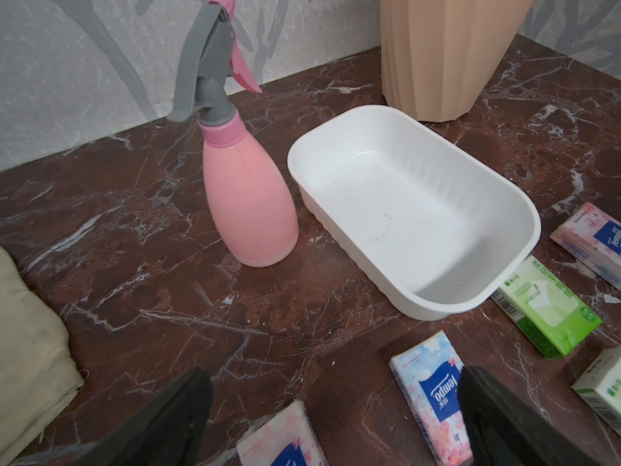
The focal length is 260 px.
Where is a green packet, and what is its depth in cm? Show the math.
Pixel: (550, 314)
Edge pixels: (522, 331), (567, 287)
Span in pixels = √((567 - 522)² + (331 - 287)²) = 63 px
Actual span ≈ 5.6 cm
Depth = focal length · actual span / span in pixels = 260 · 5.6 / 63 = 23.1 cm
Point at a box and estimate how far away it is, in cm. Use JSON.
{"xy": [426, 369], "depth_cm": 20.7}
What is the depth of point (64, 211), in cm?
34.6
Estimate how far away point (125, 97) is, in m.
0.441
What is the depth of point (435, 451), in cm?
18.6
